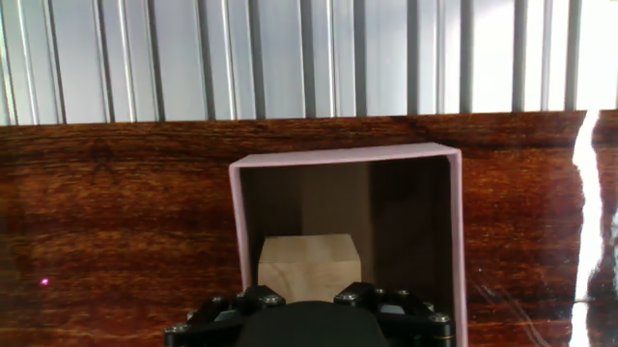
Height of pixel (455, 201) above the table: 6.7 cm
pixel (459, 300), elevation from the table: 6.9 cm
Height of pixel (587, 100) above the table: 0.0 cm
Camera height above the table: 34.9 cm
